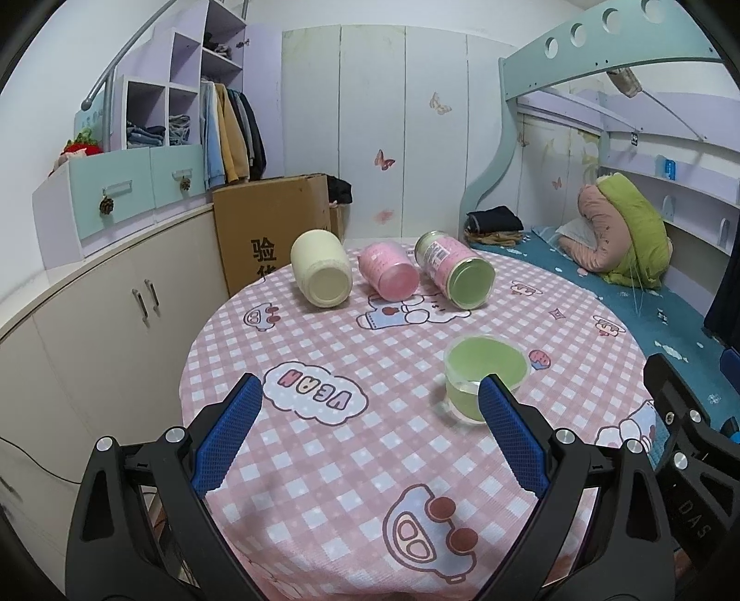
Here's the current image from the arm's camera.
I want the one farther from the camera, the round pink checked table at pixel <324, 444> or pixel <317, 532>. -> It would be the round pink checked table at pixel <324, 444>.
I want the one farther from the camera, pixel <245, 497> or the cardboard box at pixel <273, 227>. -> It would be the cardboard box at pixel <273, 227>.
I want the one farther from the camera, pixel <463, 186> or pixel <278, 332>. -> It would be pixel <463, 186>.
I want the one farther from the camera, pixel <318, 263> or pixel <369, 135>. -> It would be pixel <369, 135>.
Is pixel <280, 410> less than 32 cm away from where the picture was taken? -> Yes
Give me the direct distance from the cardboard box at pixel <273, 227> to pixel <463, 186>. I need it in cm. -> About 121.4 cm.
